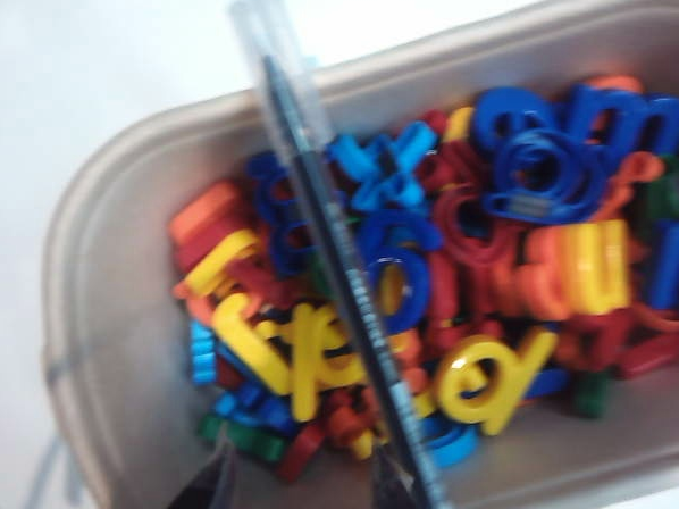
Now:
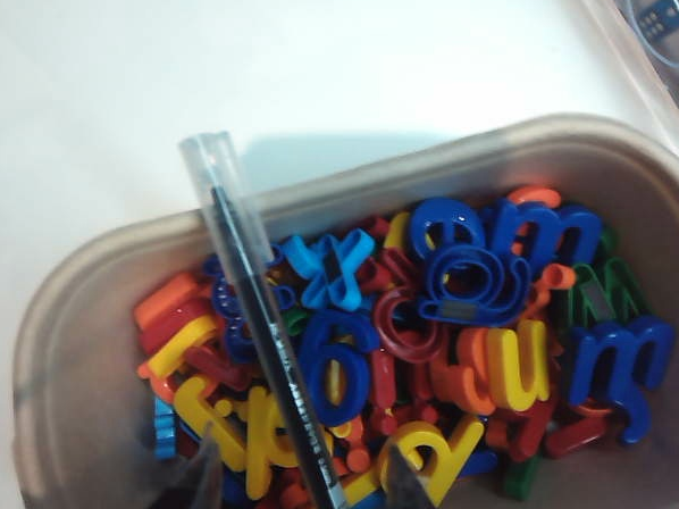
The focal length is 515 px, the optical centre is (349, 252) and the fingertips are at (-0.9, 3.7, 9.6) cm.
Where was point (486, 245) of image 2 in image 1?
[562, 132]
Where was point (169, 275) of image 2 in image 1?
[208, 182]
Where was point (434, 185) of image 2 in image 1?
[505, 64]
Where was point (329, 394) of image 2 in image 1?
[383, 305]
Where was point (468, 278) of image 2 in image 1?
[539, 175]
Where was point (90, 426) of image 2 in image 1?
[124, 353]
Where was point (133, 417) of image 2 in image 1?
[168, 342]
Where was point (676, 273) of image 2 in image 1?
out of view
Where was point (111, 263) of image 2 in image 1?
[149, 155]
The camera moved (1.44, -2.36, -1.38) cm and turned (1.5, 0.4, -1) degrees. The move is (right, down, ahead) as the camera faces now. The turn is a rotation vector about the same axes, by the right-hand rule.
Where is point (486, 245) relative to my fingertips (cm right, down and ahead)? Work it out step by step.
In image 1: (562, 132)
Lens distortion: small
Corrected for the turn = (562, 132) rotated by (-1.5, -0.4, 1) degrees = (559, 150)
Parallax in y = 150 - 245 = -95 px
Pixels from centre = 150 - 252 = -102 px
Depth = (focal length × move down - pixels from centre × move ahead) / parallax = (515 × (-2.36) - (-102) × (-1.38)) / (-95) = (-1215.4 - 140.76) / (-95) = -1356.16 / (-95) = 14.3 cm
Right of the camera = (x - centre x) × depth / focal length = (486 - 349) × 14.3 / 515 = 3.8 cm
Down from the camera = (y - centre y) × depth / focal length = (245 - 252) × 14.3 / 515 = -0.2 cm
From the fingertips = (right, down, depth) - fingertips = (3.8, -0.2, 14.3) - (-0.9, 3.7, 9.6) = (4.7, -3.9, 4.7) cm
Between the fingers? no
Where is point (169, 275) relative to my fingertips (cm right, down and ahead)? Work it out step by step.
In image 1: (208, 182)
Lens distortion: small
Corrected for the turn = (208, 182) rotated by (-1.5, -0.4, 1) degrees = (206, 193)
Parallax in y = 193 - 275 = -82 px
Pixels from centre = 193 - 252 = -59 px
Depth = (focal length × move down - pixels from centre × move ahead) / parallax = (515 × (-2.36) - (-59) × (-1.38)) / (-82) = (-1215.4 - 81.42) / (-82) = -1296.82 / (-82) = 15.8 cm
Right of the camera = (x - centre x) × depth / focal length = (169 - 349) × 15.8 / 515 = -5.5 cm
Down from the camera = (y - centre y) × depth / focal length = (275 - 252) × 15.8 / 515 = 0.7 cm
From the fingertips = (right, down, depth) - fingertips = (-5.5, 0.7, 15.8) - (-0.9, 3.7, 9.6) = (-4.6, -3.0, 6.2) cm
Between the fingers? no
